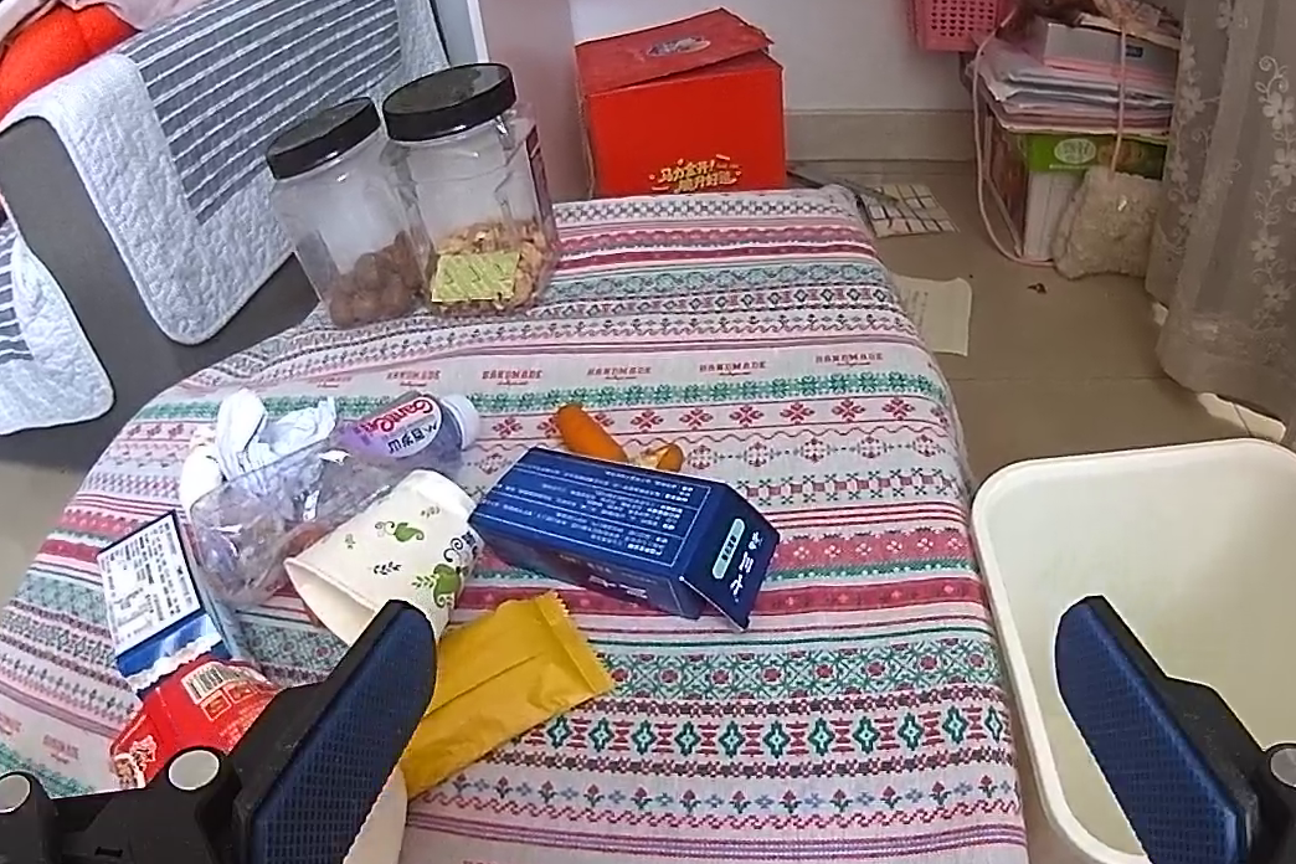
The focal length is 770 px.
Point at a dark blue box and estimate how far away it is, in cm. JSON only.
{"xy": [633, 530], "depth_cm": 32.1}
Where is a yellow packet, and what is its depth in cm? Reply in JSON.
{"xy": [490, 685], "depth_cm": 29.1}
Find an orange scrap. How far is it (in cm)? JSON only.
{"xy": [584, 431], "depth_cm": 40.1}
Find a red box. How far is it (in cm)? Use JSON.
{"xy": [683, 102], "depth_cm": 92.2}
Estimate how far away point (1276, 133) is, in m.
0.552
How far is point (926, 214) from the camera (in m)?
1.177
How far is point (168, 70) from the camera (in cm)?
55.0
